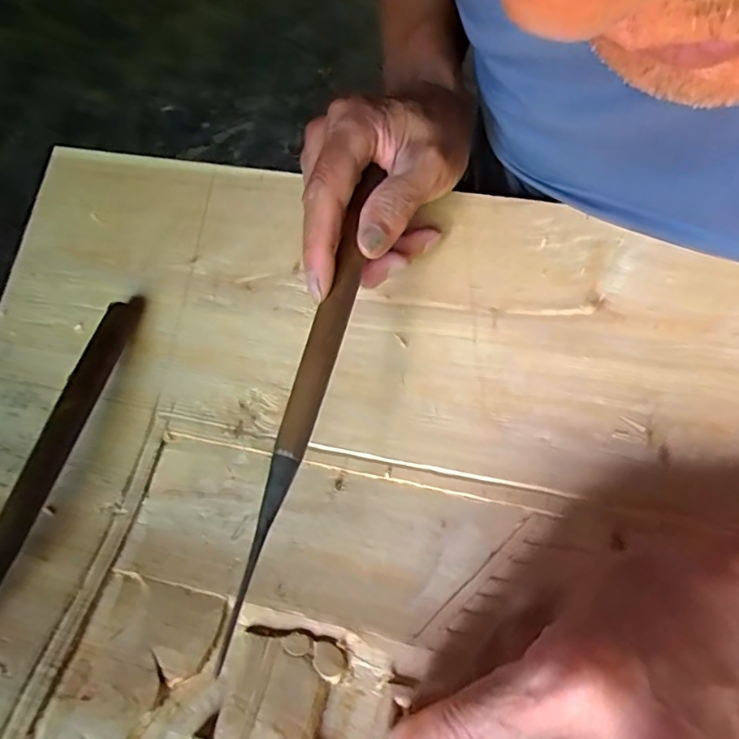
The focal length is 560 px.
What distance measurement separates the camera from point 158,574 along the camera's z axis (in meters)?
0.276

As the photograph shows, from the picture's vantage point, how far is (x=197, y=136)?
1236 millimetres

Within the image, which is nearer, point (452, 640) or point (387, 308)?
point (452, 640)

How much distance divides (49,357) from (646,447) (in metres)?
0.353

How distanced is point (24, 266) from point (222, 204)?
13.9cm

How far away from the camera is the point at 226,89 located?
1367mm

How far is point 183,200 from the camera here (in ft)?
1.226

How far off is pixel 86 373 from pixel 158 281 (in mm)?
79

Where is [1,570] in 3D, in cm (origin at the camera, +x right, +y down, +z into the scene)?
(-17.4, 9.5, 26.4)

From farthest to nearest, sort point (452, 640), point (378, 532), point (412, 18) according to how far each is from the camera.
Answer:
point (412, 18) > point (378, 532) > point (452, 640)

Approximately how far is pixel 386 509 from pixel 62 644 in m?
0.162

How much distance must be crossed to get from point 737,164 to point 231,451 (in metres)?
0.290

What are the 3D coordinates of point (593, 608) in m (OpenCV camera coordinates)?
(0.076, 0.081, 0.188)

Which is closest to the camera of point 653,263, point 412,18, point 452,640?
point 452,640

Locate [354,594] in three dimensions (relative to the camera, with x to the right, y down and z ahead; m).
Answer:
(-0.007, 0.108, 0.268)

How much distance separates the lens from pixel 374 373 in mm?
321

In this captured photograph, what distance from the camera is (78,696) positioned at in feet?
0.786

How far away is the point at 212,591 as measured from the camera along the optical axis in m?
0.270

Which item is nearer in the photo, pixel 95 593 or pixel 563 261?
pixel 95 593

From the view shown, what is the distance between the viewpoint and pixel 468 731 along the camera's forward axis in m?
0.180

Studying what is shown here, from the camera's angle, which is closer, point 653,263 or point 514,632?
point 514,632

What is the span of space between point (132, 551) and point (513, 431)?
0.684 ft

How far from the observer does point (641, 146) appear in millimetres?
272
